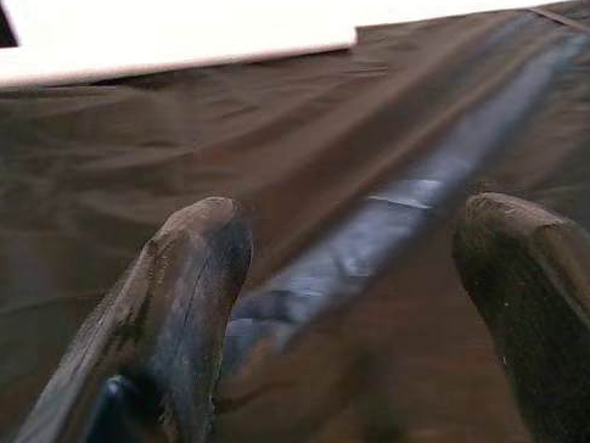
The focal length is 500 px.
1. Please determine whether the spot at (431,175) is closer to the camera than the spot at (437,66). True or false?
true
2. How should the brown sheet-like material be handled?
It should be grasped gently and moved slowly to avoid snagging or tearing it.
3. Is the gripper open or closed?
Open
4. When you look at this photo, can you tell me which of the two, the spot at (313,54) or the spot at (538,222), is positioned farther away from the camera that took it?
the spot at (313,54)
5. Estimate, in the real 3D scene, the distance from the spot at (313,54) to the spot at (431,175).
29.4cm
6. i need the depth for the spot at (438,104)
37.4cm
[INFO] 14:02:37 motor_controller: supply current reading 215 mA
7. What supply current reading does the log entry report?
The log entry reports a supply current reading of 215 mA.
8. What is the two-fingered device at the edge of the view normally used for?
Grasping and holding objects
